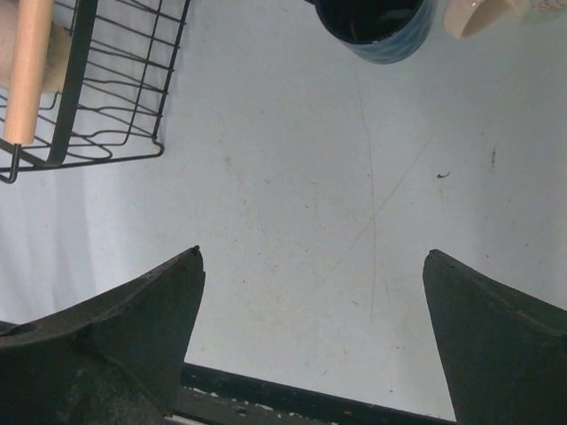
**From this vantage point, how far off is the spot at pixel (524,272)? Answer in centimeters. A rough figure will do. Don't use digits.**
thirty-three centimetres

**What's the depth to the spot at pixel (85,274)? Answer in centimeters. A rough figure will do. Don't use digits.**
fifty-eight centimetres

**Depth reading at the spot at pixel (442,53)? Answer in centimeters. A rough figure will do. Don't use digits.**
thirty-four centimetres

**Based on this photo, what's the distance between the spot at pixel (442,53) and the spot at pixel (308,130)? Answer in centimeters. A rough figure will do. Don't use digits.**
fifteen centimetres

**Tell me how far into the scene the spot at pixel (191,126) sits, measured from the camera. Answer in centimeters. A rough figure will do. Don't use digits.**
forty-seven centimetres

**Is the spot at pixel (497,390) at less than 16 centimetres from the camera? Write 1 for yes and 0 for no.**
1

